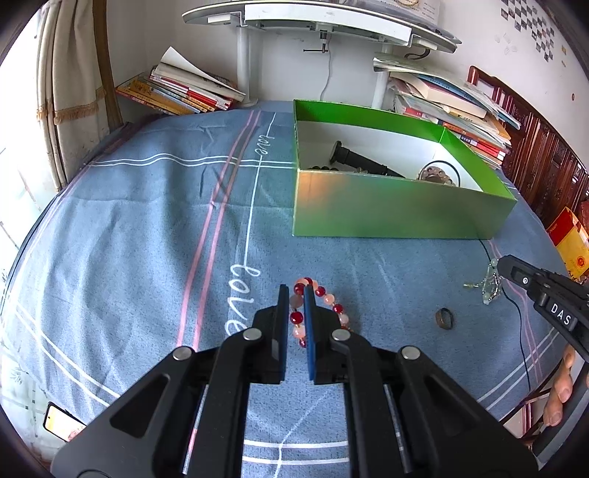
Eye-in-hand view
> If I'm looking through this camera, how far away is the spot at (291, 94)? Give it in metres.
around 0.552 metres
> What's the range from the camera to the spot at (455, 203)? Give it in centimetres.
around 18.2 centimetres
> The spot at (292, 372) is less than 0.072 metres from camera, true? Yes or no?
no
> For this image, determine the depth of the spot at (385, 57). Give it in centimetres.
around 32.4 centimetres
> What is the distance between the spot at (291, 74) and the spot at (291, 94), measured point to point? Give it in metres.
around 0.060 metres
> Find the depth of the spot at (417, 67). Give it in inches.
around 11.4 inches
